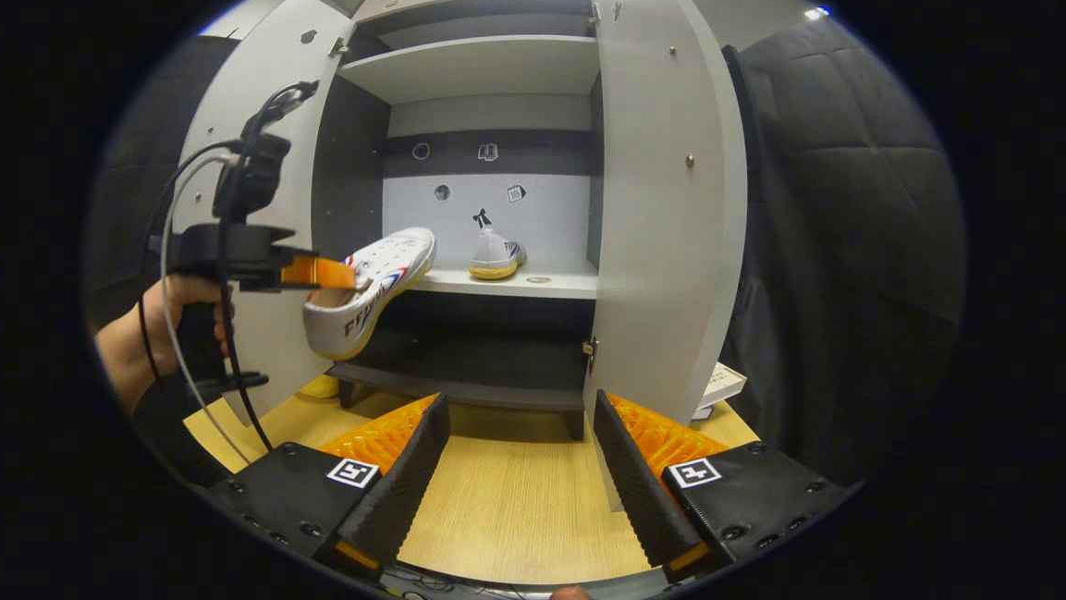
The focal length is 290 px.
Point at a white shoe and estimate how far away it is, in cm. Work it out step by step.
Pixel: (499, 254)
Edge pixels: (475, 246), (513, 271)
Size in pixels = sqrt((513 - 475)**2 + (271 - 246)**2) = 45 px
Real size ~ 6.7 cm
Distance from the camera = focal length * real size / size in pixels = 290 * 6.7 / 45 = 43.2 cm
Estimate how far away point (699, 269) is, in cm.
13.6
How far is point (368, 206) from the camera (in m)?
0.57
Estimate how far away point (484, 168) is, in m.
0.60
